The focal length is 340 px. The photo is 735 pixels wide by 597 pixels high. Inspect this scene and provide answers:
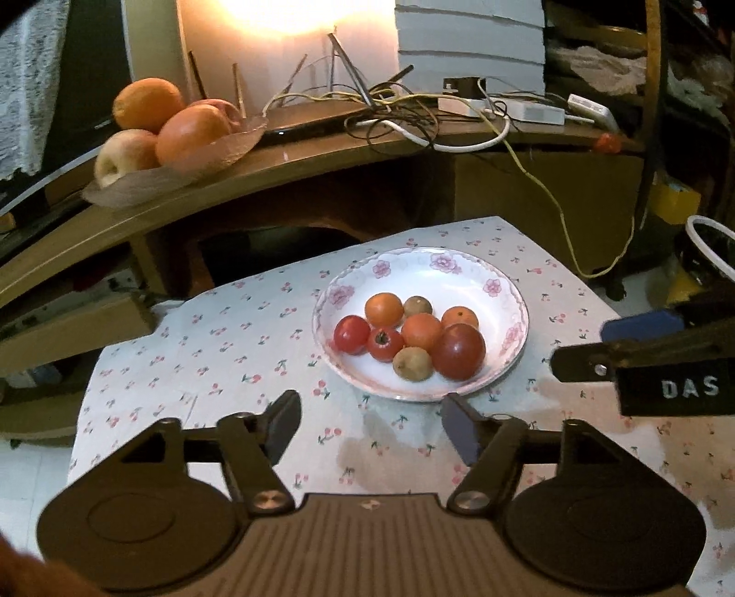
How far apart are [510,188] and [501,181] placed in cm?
1.9

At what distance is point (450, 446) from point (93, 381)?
0.383 meters

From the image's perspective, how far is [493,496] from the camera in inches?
2.37

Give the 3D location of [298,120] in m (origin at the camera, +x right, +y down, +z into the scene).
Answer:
(-0.102, -0.281, 0.421)

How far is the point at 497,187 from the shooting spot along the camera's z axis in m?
0.427

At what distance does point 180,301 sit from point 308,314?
0.579 ft

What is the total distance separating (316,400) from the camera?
0.268m

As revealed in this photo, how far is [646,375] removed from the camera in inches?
3.47

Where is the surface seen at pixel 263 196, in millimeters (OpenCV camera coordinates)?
(-150, -172, 448)

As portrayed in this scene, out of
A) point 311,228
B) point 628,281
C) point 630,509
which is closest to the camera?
point 630,509

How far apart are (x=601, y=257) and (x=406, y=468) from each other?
0.574m

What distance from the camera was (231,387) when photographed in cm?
28.3

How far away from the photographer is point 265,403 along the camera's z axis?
0.268m

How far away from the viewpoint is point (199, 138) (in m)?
0.272

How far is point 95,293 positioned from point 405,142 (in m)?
0.427

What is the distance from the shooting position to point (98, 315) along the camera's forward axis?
0.314 m

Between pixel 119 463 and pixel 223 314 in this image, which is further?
pixel 223 314

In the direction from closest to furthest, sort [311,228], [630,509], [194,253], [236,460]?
[630,509] < [236,460] < [194,253] < [311,228]

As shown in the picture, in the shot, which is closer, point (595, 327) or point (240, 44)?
point (595, 327)

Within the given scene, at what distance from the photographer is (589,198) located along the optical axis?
46.6cm

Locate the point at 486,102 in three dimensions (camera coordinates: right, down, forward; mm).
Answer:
(195, -361, 467)

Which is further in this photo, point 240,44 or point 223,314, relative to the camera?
point 240,44

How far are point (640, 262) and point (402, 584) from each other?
3.466 ft
